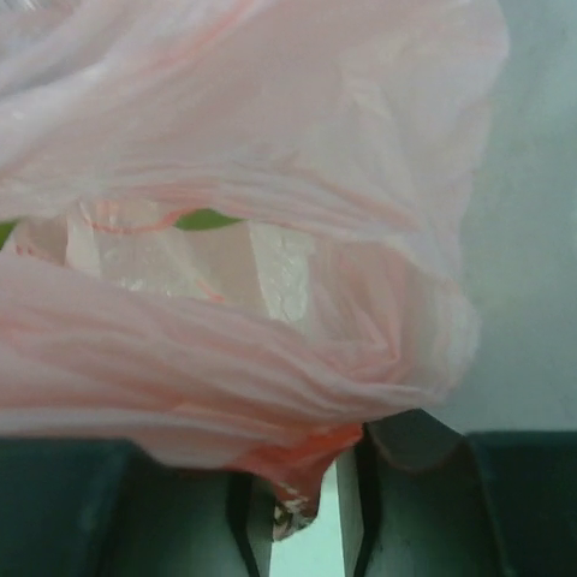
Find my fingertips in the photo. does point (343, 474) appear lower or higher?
lower
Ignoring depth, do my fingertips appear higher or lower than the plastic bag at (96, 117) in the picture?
lower
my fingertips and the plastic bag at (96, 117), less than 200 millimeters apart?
yes
